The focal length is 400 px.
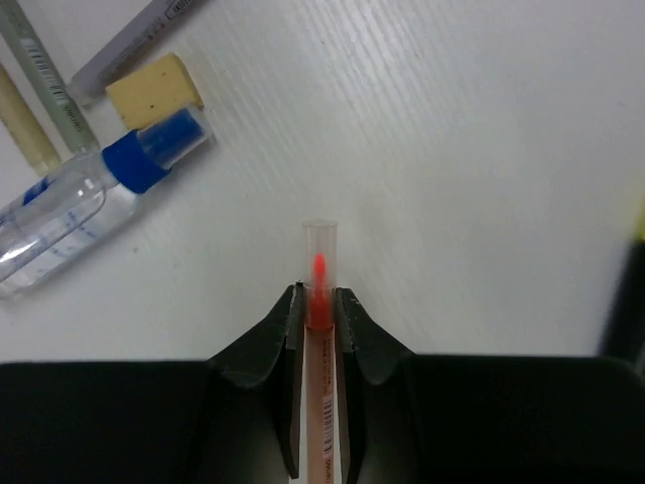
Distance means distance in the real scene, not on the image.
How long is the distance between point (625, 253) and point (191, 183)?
0.638ft

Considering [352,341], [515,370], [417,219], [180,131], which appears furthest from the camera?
[417,219]

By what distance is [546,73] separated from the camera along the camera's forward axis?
0.527 ft

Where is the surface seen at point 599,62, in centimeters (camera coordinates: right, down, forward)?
(11.4, -7.2, 15.9)

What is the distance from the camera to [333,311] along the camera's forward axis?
0.145 m

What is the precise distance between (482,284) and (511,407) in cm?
15.9

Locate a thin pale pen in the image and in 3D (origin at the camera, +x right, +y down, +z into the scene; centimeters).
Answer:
[321,343], at (0.1, 3.8, 14.6)

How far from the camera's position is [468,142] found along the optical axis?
167mm

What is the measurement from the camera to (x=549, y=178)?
6.65 inches

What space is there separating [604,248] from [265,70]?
16.6cm

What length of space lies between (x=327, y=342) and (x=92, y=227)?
10.1 cm

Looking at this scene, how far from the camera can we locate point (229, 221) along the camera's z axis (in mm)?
176

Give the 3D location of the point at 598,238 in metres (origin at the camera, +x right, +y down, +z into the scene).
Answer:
(0.123, -0.001, 0.174)

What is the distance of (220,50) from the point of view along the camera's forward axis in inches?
6.37

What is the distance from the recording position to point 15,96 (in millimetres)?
166

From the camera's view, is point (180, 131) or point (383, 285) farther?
point (383, 285)

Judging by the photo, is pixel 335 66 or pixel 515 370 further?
pixel 335 66

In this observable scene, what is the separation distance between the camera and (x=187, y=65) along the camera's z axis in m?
0.163
